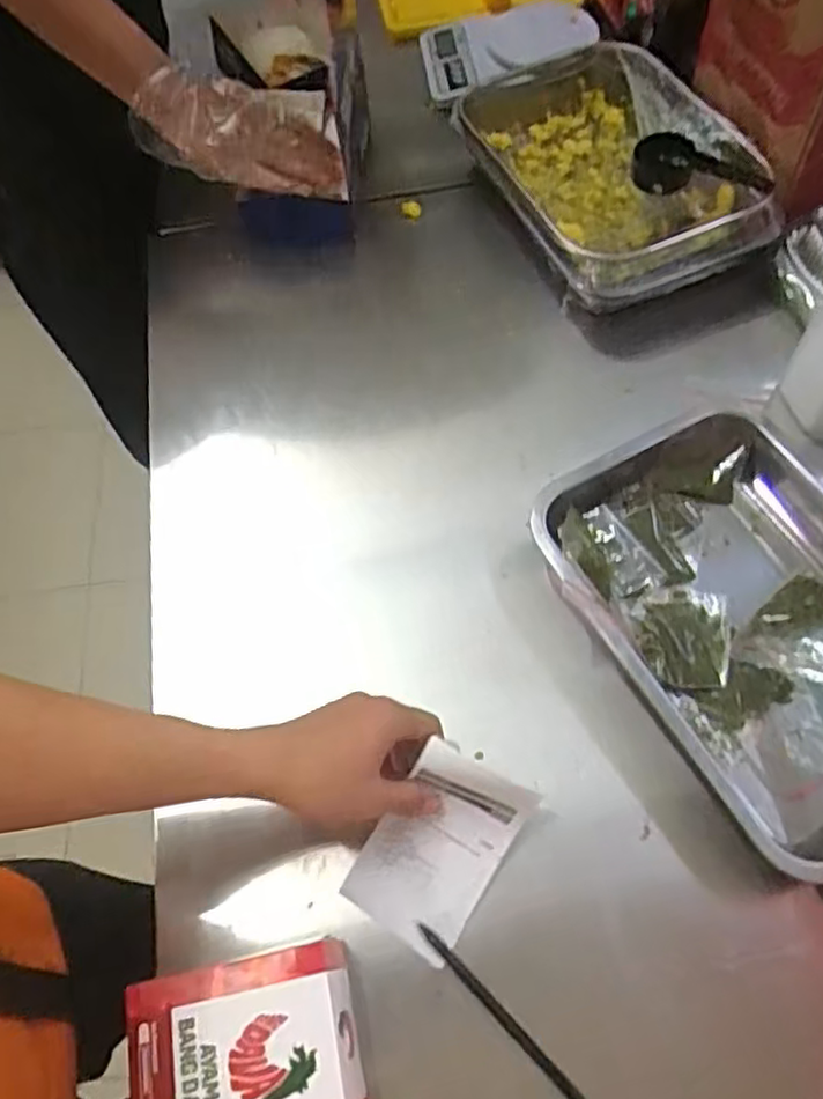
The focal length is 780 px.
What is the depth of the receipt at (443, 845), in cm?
49.3
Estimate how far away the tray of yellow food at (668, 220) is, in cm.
77.0
